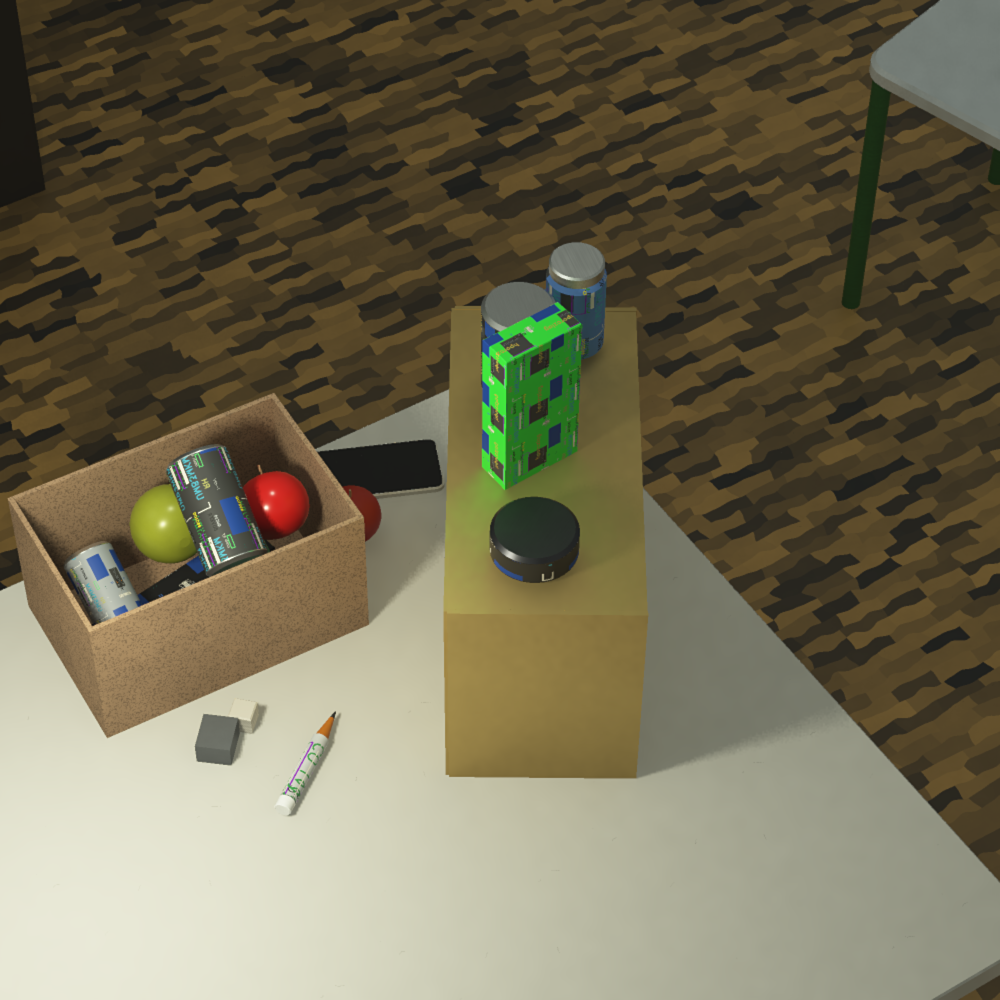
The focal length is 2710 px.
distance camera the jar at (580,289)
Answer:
about 2.68 m
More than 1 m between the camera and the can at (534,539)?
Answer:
yes
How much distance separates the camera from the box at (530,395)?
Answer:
about 2.56 m
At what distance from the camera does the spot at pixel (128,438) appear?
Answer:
about 3.90 m
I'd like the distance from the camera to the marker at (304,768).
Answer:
about 2.70 m
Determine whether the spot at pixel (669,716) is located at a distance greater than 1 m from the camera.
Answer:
yes
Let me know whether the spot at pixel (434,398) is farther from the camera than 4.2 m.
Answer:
no
